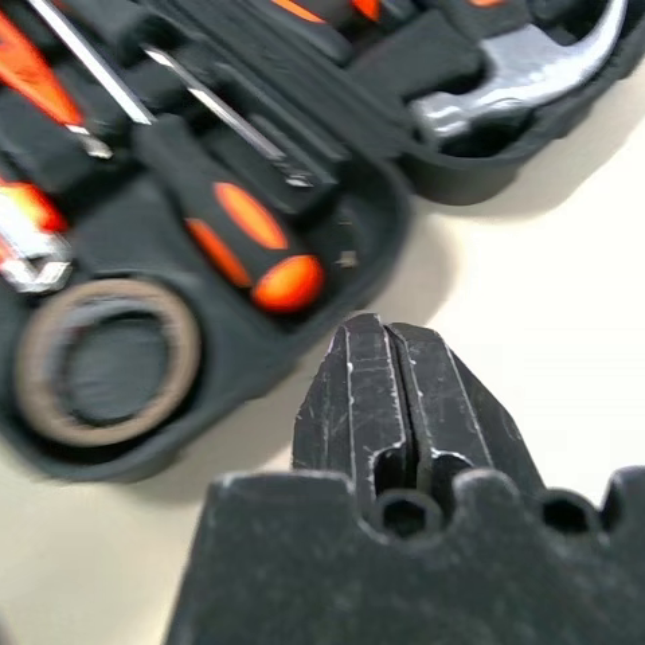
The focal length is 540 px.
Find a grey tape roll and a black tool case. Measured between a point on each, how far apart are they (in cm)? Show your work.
Grey tape roll: at (85, 308), depth: about 16.3 cm
Black tool case: at (339, 120), depth: about 18.2 cm
Gap across the image: about 10.1 cm
Depth gap = 18.2 - 16.3 = 1.9 cm
Straight-line distance = sqrt(gap across the image^2 + depth gap^2) = sqrt(10.1^2 + 1.9^2) = 10.3 cm
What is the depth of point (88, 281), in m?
0.171
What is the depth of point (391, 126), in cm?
18.1
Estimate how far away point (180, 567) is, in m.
0.145
